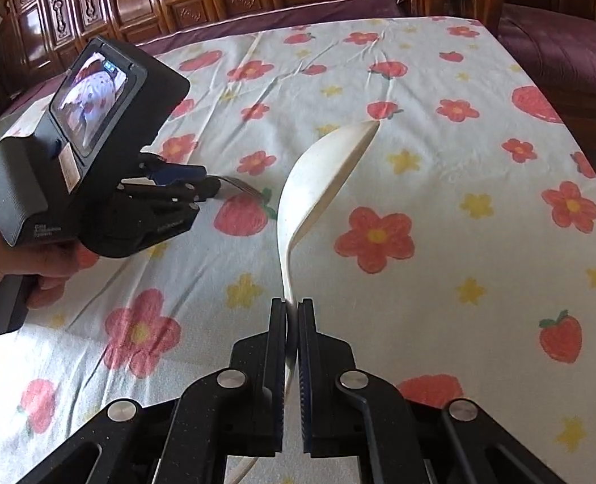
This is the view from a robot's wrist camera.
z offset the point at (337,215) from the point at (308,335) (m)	0.159
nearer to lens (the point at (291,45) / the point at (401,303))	point at (401,303)
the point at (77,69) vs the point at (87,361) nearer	point at (77,69)
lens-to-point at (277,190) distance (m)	0.289
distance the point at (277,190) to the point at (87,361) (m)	0.208
